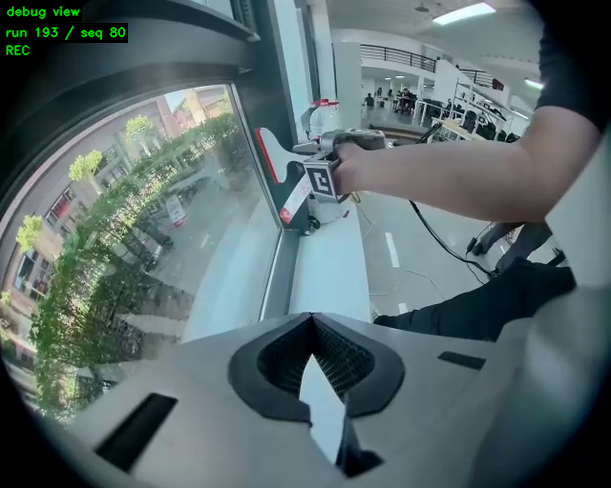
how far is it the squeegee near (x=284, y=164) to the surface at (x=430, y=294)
1152mm

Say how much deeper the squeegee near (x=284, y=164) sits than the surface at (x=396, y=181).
184mm

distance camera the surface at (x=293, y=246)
613mm

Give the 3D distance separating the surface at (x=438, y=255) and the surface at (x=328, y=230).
1002mm

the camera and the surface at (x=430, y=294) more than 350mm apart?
yes

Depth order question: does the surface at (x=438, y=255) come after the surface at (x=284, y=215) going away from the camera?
yes

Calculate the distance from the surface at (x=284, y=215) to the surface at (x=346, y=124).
2986mm

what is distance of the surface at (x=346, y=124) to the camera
2198mm

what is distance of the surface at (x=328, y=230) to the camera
703mm

